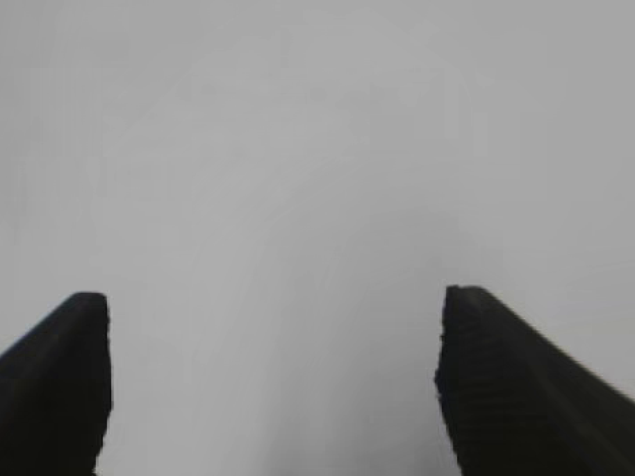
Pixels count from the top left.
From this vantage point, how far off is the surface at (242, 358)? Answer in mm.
370
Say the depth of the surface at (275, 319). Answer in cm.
38.2
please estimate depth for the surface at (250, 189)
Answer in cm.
43.0
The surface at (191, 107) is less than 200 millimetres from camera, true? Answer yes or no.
no
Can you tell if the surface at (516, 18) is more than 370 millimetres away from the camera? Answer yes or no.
yes
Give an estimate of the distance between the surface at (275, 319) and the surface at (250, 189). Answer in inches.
3.6
